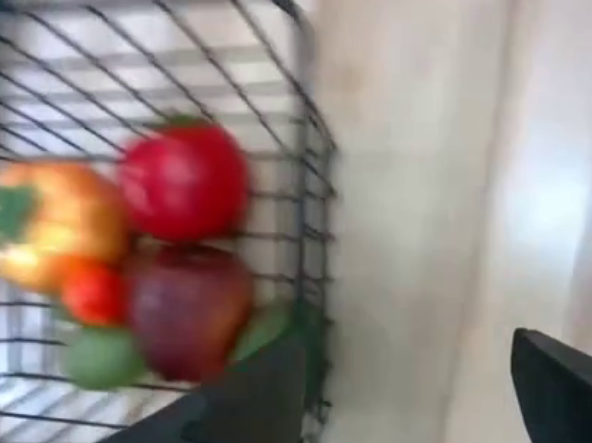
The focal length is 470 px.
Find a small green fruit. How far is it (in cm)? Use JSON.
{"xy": [104, 362], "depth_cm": 25.6}
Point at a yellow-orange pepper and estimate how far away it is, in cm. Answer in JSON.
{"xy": [74, 225], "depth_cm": 25.1}
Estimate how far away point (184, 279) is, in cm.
23.8
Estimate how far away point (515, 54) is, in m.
0.27
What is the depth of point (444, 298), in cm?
27.5
